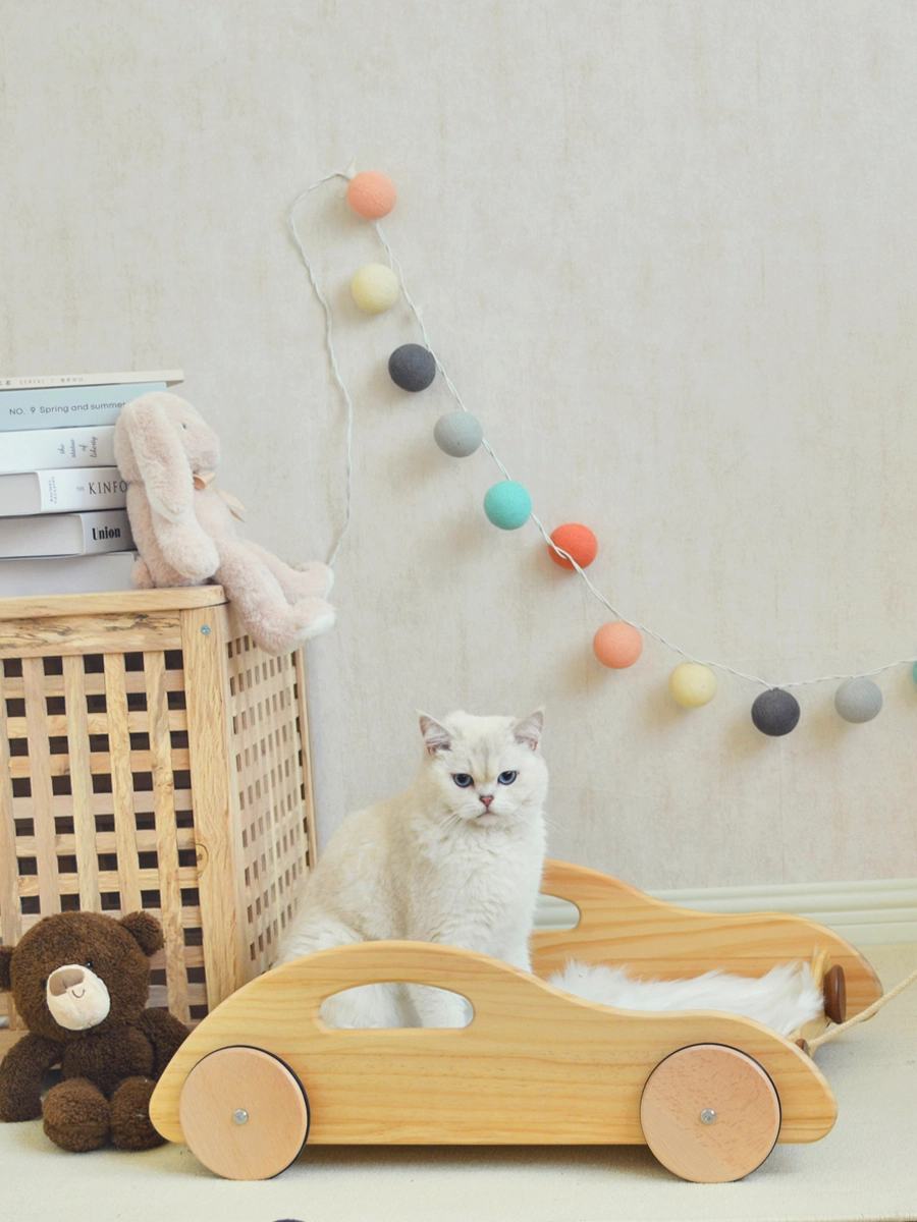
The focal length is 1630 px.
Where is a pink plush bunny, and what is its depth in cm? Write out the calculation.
Pixel: (208, 526)
Edge pixels: (120, 417), (299, 644)
Size in pixels = √((299 − 120)² + (644 − 417)²) = 289 px
Actual size ≈ 31.3 cm
Distance from the camera = focal length × actual size / size in pixels = 1630 × 31.3 / 289 = 176.5 cm
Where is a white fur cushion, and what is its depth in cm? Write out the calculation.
Pixel: (704, 992)
Edge pixels: (548, 980), (821, 1000)
Size in pixels = √((821 − 548)² + (1000 − 980)²) = 274 px
Actual size ≈ 29.3 cm
Distance from the camera = focal length × actual size / size in pixels = 1630 × 29.3 / 274 = 174.3 cm
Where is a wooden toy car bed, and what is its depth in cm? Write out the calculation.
Pixel: (518, 1047)
Edge pixels: (160, 1081), (879, 994)
Size in pixels = √((879 − 160)² + (1081 − 994)²) = 724 px
Actual size ≈ 67.8 cm
Distance from the camera = focal length × actual size / size in pixels = 1630 × 67.8 / 724 = 152.6 cm
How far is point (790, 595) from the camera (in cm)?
211.7
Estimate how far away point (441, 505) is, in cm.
212.1
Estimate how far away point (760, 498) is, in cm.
211.2
